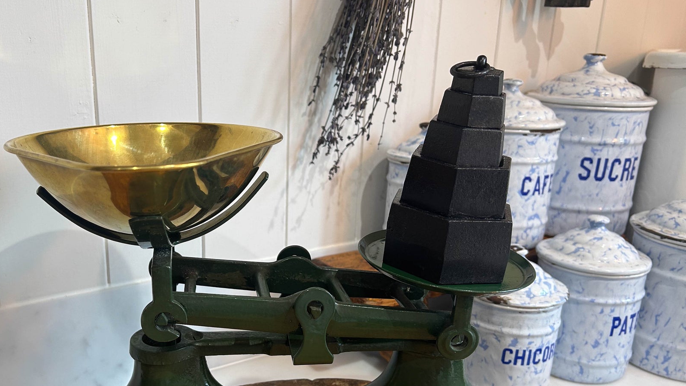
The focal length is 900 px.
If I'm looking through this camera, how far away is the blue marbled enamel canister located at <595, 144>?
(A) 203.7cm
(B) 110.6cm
B
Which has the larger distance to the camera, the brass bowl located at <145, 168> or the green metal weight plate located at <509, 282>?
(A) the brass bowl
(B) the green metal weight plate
B
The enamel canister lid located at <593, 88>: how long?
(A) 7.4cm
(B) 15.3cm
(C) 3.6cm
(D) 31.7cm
B
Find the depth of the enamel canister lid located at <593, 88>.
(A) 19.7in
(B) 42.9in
B
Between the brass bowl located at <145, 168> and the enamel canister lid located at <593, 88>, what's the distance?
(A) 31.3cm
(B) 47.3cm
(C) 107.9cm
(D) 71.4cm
D
